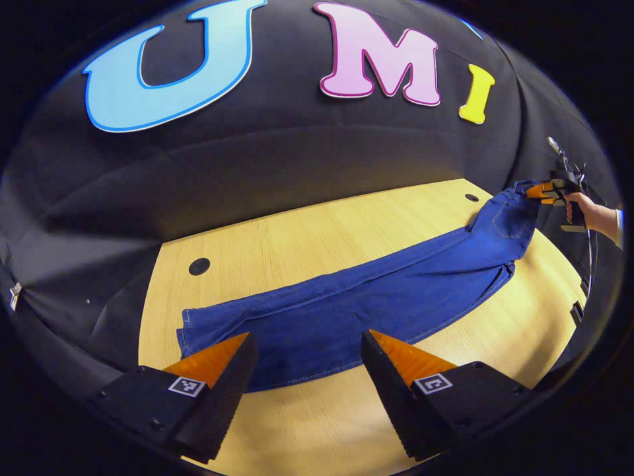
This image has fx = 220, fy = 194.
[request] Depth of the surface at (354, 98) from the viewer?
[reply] 33.9 cm or so.
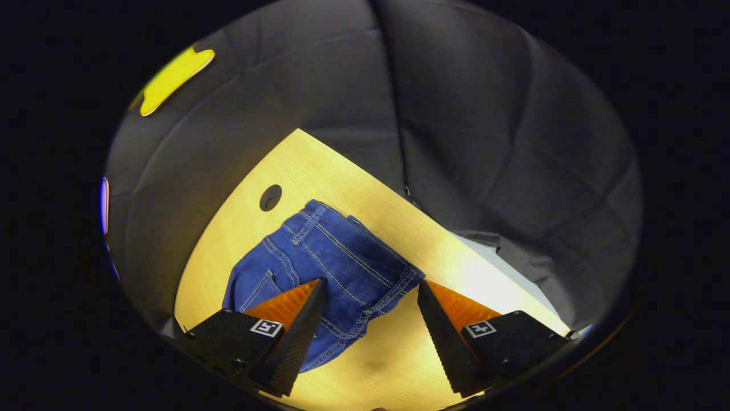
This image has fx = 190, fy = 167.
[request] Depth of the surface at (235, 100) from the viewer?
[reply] 18.1 cm or so.
